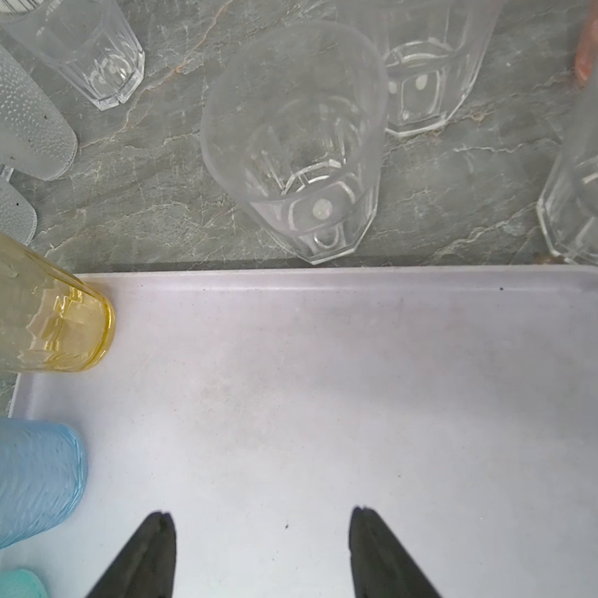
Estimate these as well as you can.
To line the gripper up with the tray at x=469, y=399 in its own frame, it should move 0.108 m right and 0.033 m down.
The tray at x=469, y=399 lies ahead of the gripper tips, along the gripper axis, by 0.088 m.
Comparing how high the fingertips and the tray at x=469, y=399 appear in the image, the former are lower.
